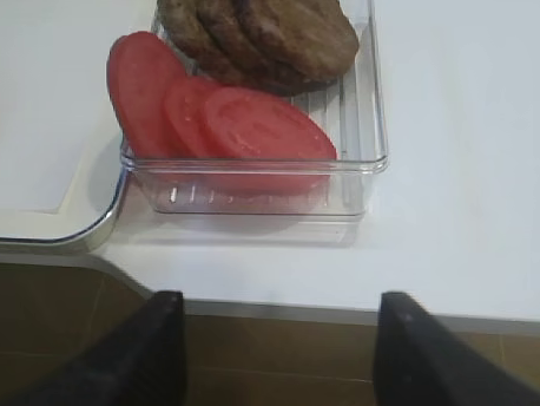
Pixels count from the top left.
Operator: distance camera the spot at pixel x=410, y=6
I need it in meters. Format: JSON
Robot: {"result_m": 0.408}
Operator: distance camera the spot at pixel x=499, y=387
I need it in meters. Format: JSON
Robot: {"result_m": 0.079}
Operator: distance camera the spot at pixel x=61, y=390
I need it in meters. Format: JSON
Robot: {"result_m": 0.076}
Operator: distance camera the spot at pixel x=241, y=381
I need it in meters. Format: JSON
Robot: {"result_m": 1.094}
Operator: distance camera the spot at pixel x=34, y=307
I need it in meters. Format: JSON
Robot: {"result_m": 1.193}
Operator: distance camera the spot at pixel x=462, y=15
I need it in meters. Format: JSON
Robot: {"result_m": 0.400}
